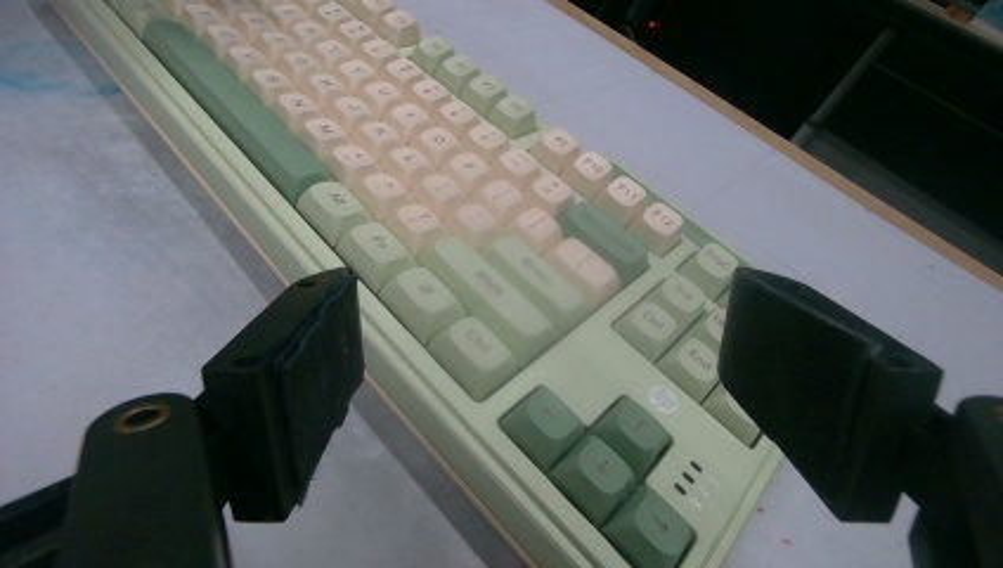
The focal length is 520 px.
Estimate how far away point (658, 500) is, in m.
0.134
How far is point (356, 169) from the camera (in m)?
0.185
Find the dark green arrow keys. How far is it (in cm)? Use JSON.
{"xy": [599, 455], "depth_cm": 13.6}
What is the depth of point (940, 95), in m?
1.259
